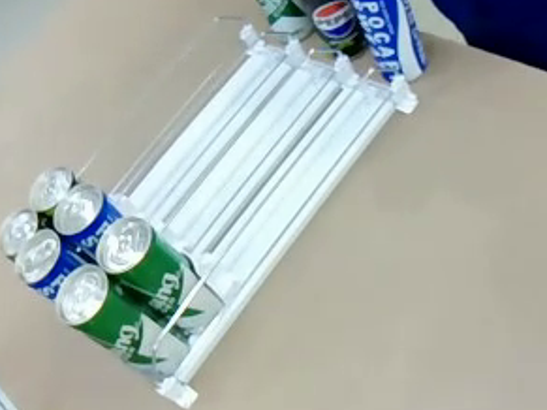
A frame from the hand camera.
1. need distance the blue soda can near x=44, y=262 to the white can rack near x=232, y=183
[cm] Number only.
22.6
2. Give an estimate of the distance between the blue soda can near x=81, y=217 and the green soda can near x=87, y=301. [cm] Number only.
8.7
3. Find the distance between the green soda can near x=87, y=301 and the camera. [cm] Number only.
50.2
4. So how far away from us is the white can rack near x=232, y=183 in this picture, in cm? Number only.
70.2
